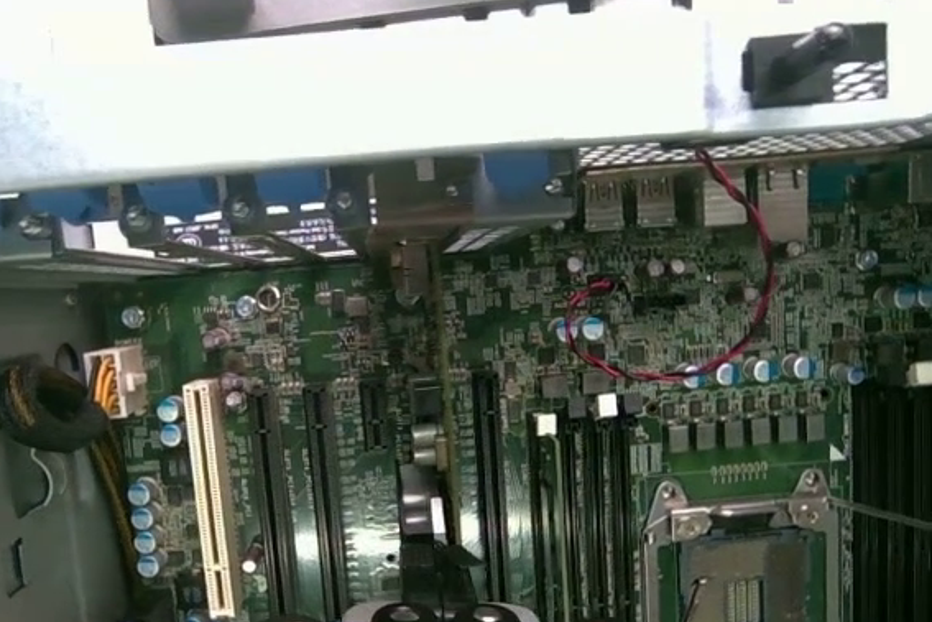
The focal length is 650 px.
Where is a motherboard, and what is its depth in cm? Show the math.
Pixel: (674, 502)
Opposite edges: (124, 433), (852, 433)
Size in pixels = 852 - 124 = 728 px
Physical size ≈ 27.5 cm
Depth = focal length * physical size / size in pixels = 650 * 27.5 / 728 = 24.6 cm
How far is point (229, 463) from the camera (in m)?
0.240
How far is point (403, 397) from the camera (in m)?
0.240
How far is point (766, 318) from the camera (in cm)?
23.9
